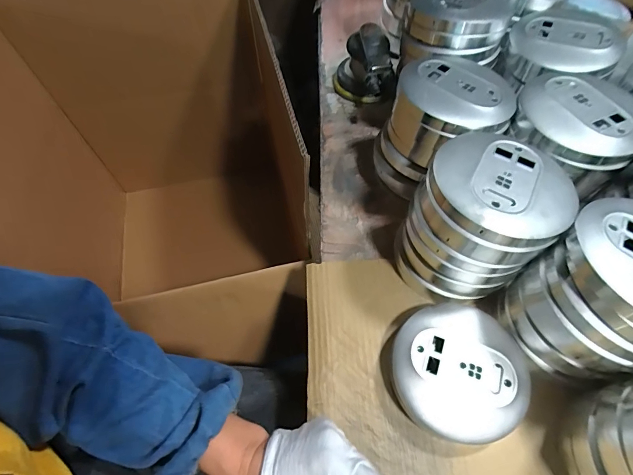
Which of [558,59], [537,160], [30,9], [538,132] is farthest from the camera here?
[30,9]

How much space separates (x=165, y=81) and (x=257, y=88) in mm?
195

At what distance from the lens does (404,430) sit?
0.366 metres

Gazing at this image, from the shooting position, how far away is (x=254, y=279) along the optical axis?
21.64 inches

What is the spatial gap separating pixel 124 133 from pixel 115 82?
0.154 m

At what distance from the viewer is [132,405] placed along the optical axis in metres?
0.283

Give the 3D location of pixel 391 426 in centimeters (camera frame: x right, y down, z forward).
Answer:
(7.9, 19.7, 36.9)

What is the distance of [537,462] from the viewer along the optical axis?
0.348 m

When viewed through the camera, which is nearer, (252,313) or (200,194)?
(252,313)

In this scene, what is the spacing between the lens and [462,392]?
13.79 inches

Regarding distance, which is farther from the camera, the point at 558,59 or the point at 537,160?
the point at 558,59

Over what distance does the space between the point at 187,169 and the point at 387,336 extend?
30.26 inches

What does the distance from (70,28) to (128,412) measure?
0.595 metres

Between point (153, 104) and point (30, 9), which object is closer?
point (30, 9)

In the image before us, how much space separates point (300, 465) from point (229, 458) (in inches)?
2.45

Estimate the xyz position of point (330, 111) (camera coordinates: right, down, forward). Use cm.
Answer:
(2.4, -21.7, 61.1)

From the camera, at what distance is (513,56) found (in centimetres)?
47.8

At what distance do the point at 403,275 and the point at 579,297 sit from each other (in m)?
0.183

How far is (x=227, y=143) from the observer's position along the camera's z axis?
0.921 m

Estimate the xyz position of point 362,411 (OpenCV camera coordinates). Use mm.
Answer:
(49, 185, 377)

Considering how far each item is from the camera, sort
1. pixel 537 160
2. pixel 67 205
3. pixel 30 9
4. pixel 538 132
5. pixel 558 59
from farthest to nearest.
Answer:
pixel 67 205 > pixel 30 9 > pixel 558 59 > pixel 538 132 > pixel 537 160

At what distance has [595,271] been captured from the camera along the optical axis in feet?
0.994

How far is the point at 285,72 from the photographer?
124.6 cm
